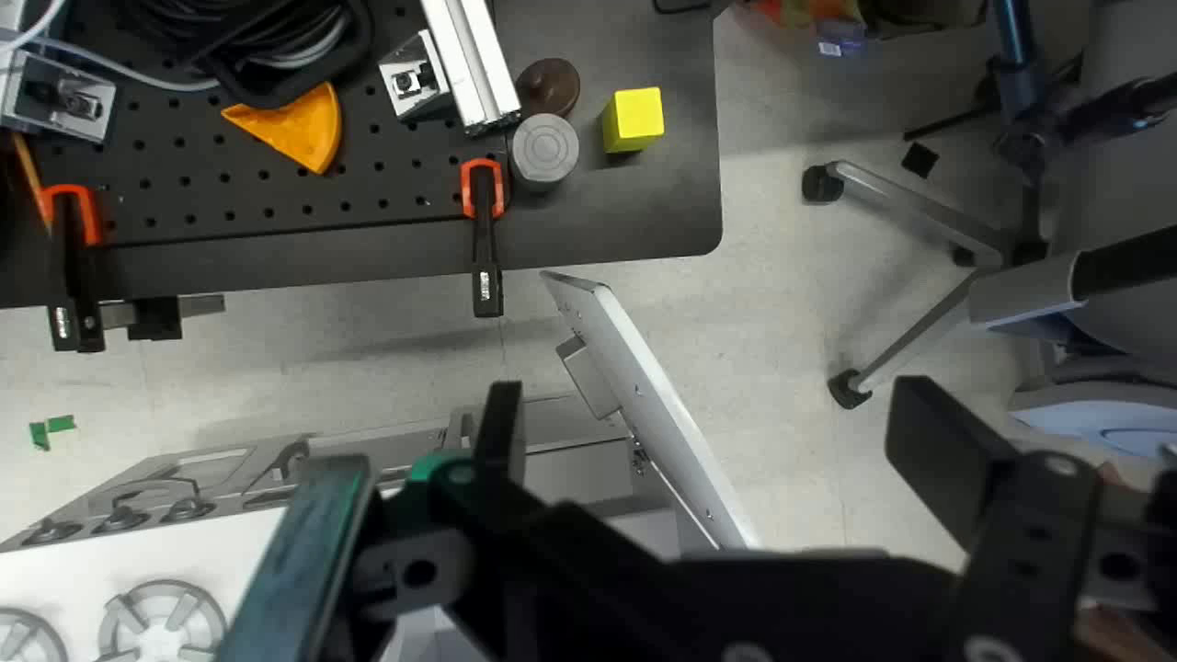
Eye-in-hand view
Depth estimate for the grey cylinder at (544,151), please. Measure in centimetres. 43.3 centimetres
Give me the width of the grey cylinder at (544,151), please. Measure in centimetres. 4.3 centimetres
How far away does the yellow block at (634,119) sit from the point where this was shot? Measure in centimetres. 43.9 centimetres
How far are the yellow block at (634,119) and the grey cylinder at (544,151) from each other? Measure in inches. 2.4 inches
